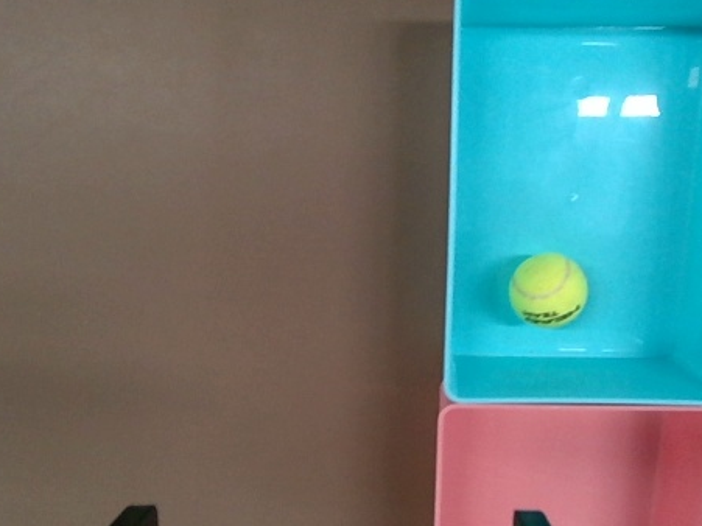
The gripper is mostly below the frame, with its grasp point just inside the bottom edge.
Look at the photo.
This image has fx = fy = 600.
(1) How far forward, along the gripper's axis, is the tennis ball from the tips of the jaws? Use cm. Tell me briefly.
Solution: Something like 34.8 cm.
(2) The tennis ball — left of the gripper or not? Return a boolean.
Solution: false
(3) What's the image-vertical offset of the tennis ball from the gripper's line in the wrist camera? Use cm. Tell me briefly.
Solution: Just 3.1 cm up.
